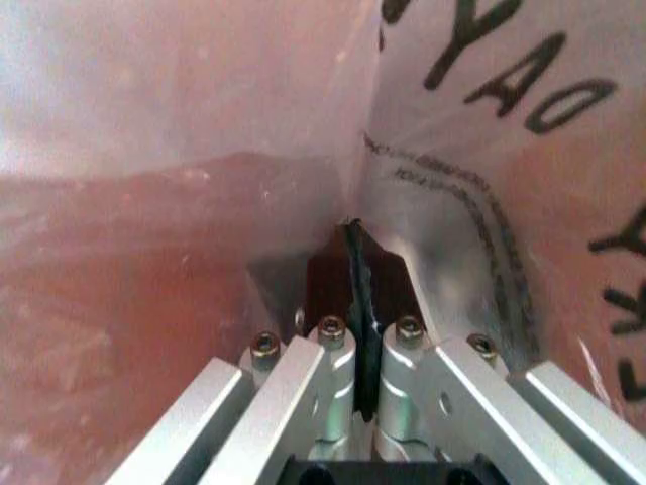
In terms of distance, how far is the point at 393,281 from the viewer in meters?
0.111

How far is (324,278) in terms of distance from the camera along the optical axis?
11.2cm

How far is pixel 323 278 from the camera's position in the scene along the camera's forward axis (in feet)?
0.366

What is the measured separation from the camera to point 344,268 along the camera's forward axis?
115 mm

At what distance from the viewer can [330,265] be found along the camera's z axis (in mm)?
117
